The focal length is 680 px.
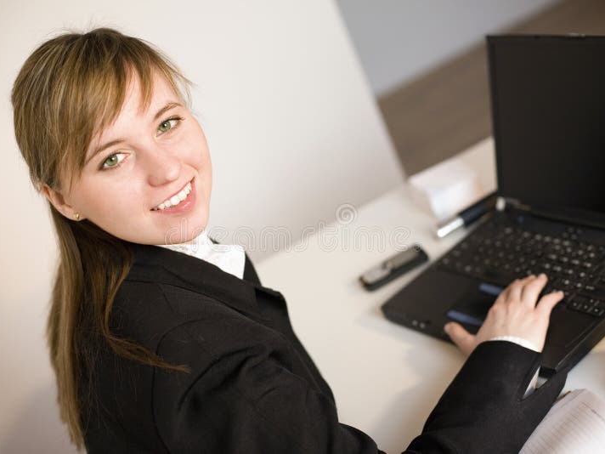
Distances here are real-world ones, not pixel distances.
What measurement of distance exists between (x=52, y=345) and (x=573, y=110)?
3.24 feet

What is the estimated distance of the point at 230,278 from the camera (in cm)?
100

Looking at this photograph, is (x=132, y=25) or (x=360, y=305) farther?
(x=132, y=25)

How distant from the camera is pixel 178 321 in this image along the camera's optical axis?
852 mm

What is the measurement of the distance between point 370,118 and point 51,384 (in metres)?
1.41

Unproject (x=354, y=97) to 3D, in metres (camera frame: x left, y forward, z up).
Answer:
(-0.19, 2.47, 0.47)

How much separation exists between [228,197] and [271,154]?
0.22 metres

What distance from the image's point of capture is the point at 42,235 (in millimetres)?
1936

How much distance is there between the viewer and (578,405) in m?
0.86

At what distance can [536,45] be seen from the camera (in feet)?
3.81

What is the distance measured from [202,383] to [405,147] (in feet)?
10.5

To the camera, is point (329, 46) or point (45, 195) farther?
point (329, 46)

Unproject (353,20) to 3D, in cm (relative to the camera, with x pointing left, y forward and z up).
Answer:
(-34, 458, 138)

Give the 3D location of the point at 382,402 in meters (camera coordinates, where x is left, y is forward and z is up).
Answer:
(-0.12, 1.04, -0.27)

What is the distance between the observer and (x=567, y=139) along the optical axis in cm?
118

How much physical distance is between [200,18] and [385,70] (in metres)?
2.84

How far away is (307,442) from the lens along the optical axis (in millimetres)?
783

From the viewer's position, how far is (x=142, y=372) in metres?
0.83

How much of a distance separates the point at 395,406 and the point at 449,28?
165 inches

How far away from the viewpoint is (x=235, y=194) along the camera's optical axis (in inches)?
89.8

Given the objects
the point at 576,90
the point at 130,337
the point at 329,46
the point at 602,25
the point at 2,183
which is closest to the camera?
the point at 130,337

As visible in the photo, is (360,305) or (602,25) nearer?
(360,305)

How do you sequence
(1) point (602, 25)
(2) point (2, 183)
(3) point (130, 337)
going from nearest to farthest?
(3) point (130, 337)
(2) point (2, 183)
(1) point (602, 25)
